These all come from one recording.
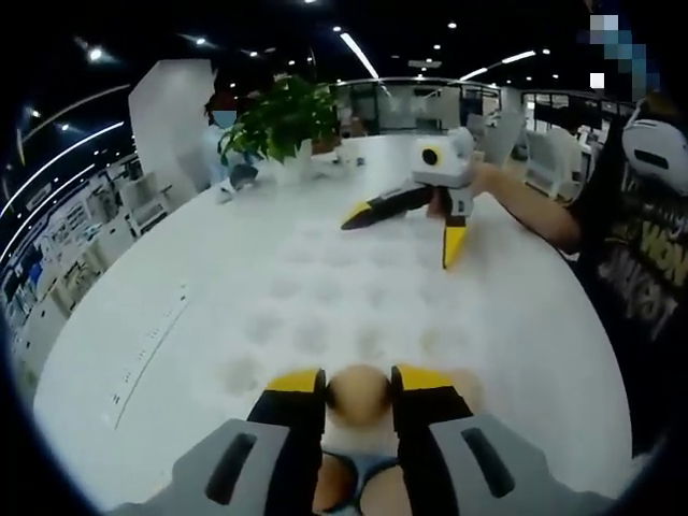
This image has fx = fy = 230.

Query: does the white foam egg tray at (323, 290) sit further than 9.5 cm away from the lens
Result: yes
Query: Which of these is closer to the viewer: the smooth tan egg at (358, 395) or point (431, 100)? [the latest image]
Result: the smooth tan egg at (358, 395)
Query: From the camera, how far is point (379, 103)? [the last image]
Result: 462.8 cm
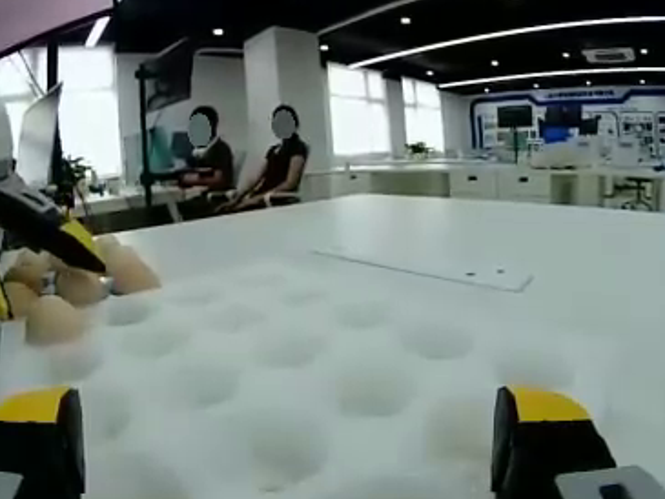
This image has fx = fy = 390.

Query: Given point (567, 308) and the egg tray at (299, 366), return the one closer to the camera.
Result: the egg tray at (299, 366)
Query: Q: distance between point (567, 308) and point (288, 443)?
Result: 25.7 cm
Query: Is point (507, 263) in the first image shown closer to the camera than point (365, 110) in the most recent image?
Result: yes
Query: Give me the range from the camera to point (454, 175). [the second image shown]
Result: 279.0 cm
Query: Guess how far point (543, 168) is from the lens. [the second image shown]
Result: 230.0 cm
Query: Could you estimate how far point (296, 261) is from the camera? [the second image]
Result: 48.5 cm
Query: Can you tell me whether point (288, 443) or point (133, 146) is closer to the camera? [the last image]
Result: point (288, 443)
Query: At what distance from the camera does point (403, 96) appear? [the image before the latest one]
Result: 443.7 cm
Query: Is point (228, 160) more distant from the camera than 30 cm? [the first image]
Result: yes
